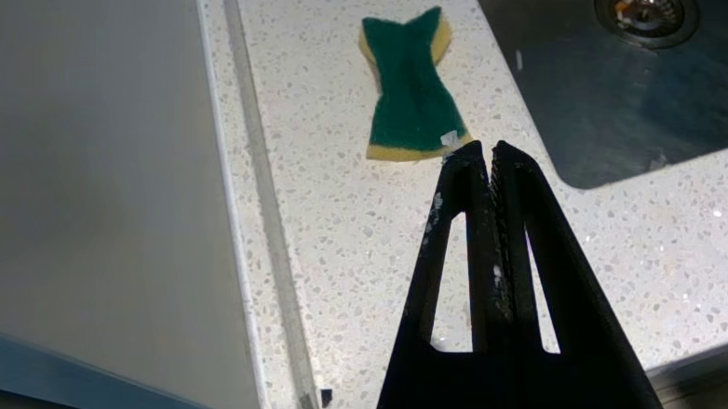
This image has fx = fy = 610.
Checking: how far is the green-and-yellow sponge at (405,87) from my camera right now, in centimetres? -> 36
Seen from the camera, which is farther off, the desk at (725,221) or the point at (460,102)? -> point at (460,102)
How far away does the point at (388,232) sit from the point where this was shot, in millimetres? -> 342
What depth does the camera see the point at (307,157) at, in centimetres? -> 37
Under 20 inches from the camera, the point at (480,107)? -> yes
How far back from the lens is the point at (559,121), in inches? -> 23
